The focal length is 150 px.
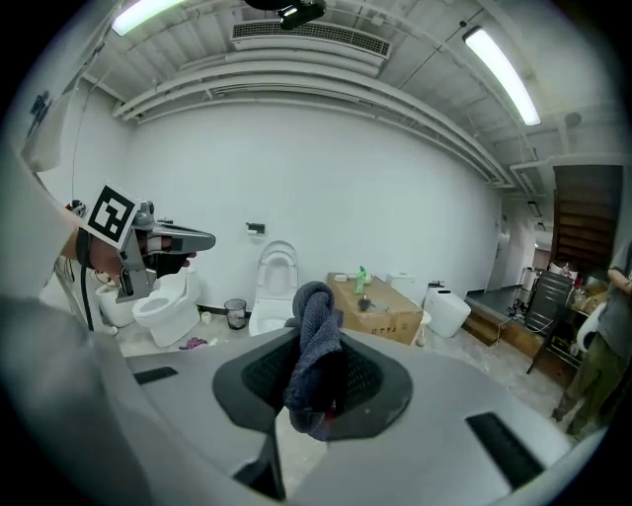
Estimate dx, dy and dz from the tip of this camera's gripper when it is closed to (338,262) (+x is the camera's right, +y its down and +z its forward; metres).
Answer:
(0.238, 0.032, 1.498)

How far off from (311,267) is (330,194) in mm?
785

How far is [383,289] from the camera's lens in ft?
4.250

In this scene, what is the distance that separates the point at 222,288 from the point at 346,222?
153.1 centimetres

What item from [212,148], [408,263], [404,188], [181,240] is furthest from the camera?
[408,263]

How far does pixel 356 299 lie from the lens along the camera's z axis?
1.037m

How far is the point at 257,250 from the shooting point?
147.1 centimetres

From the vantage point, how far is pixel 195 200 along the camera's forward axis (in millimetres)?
1282

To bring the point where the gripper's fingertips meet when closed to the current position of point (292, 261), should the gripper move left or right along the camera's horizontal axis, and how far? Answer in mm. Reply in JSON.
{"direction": "left", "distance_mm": 200}

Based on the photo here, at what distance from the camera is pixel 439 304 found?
5.148 feet

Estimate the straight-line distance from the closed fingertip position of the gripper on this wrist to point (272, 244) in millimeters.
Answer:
1231

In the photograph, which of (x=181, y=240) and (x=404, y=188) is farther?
(x=404, y=188)

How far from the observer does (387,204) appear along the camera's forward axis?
61.25 inches

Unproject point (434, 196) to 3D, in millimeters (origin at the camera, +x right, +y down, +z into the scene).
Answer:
(1576, -780, 1618)

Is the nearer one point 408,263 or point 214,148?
point 214,148

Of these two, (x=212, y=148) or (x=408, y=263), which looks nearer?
(x=212, y=148)

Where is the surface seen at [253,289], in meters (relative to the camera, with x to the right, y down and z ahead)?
(-0.693, 0.376, 1.538)

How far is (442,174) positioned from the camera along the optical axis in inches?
62.06

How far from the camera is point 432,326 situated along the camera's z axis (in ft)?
5.309

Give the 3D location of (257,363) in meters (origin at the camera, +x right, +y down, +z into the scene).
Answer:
(-0.030, 0.054, 0.062)

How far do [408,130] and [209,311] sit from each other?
10.953 ft

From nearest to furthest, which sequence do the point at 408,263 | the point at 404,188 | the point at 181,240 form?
the point at 181,240, the point at 404,188, the point at 408,263

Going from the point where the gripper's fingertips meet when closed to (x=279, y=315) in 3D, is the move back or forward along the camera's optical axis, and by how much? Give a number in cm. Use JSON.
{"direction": "forward", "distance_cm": 107.0}

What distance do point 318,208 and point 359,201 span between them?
1.496ft

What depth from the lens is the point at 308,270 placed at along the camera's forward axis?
1.577 m

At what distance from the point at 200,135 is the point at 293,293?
1.982m

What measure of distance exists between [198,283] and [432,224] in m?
2.877
